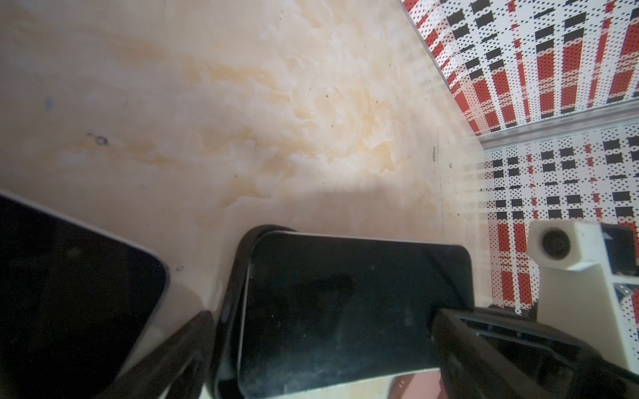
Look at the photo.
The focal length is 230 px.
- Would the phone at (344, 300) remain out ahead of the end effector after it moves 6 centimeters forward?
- no
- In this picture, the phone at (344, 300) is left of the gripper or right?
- I'd say right.
